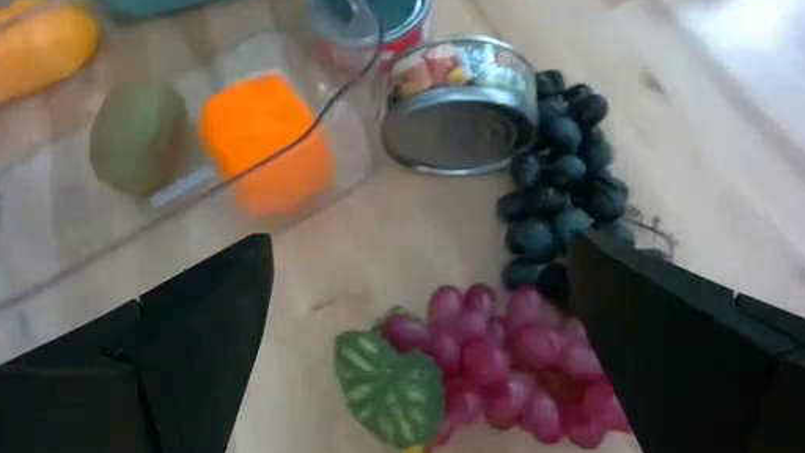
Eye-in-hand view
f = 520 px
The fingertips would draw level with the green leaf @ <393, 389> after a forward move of 2.8 in.
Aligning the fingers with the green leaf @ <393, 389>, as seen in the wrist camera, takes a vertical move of 4.0 in down.
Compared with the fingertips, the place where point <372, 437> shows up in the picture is lower.
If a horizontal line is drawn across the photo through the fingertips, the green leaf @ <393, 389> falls below it.
